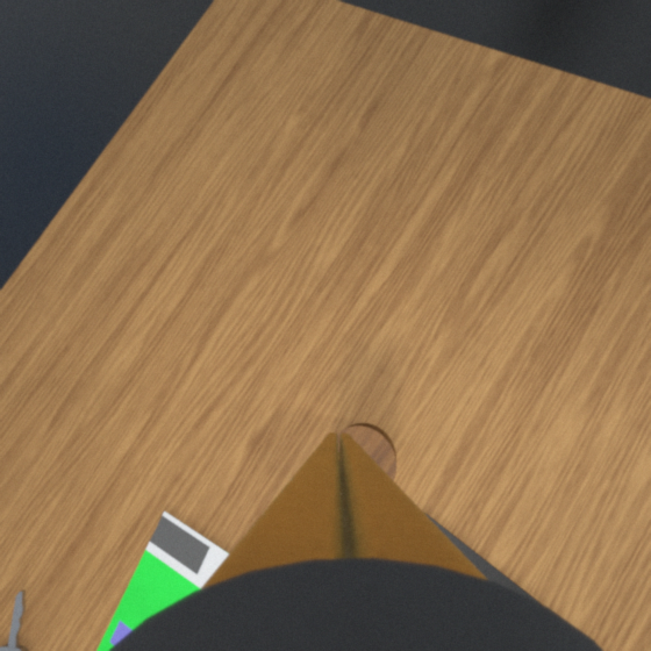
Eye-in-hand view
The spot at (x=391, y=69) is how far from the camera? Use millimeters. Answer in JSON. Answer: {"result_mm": 258}
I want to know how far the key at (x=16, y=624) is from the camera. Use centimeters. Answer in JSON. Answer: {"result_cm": 22.2}
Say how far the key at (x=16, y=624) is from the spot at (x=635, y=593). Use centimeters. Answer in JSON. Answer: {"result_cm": 35.2}
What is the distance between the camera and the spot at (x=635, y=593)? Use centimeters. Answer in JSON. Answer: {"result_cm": 17.0}
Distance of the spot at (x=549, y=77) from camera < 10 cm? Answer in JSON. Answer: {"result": false}
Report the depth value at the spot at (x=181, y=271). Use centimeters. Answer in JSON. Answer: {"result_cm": 25.6}
